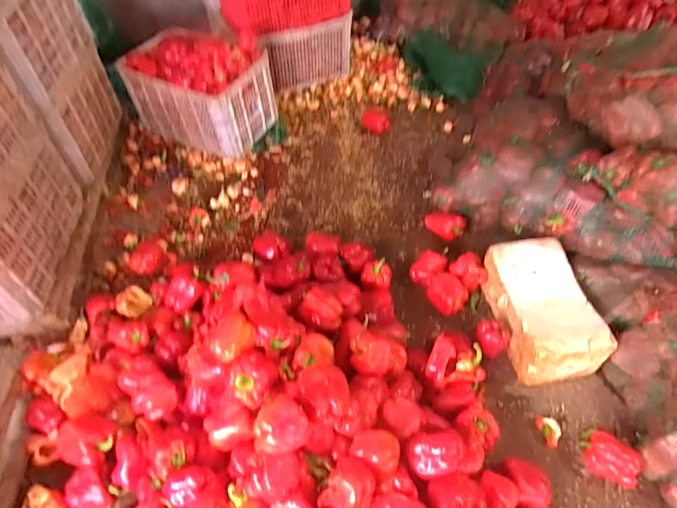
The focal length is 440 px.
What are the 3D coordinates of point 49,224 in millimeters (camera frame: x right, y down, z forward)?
(-768, -79, 1182)

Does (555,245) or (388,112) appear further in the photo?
(388,112)

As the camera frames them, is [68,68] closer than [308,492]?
No

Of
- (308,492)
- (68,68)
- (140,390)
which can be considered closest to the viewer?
(308,492)

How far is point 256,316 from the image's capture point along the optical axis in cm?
99.9

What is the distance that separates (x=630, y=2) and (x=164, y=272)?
2.364 m

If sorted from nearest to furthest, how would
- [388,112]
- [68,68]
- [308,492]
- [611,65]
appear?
[308,492] < [611,65] < [68,68] < [388,112]

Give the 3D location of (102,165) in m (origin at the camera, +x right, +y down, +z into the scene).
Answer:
(-0.779, -0.294, 1.470)

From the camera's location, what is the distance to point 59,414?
1061 millimetres

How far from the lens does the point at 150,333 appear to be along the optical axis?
3.809 ft

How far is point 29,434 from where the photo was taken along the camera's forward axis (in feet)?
3.361

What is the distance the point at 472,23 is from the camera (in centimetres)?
201.2

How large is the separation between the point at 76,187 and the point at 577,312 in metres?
1.434

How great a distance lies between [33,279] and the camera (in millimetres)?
1104

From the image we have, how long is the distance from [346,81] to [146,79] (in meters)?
0.849

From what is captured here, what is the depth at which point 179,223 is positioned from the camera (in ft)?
4.913

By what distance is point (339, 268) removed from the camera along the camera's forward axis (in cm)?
133.6

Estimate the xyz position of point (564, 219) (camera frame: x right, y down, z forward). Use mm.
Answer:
(620, -96, 1220)

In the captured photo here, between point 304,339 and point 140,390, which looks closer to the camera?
point 140,390

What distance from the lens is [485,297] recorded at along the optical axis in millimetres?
1257

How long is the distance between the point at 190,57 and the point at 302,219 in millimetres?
665

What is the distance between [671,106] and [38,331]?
166.7 cm

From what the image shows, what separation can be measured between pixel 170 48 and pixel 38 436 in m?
1.237
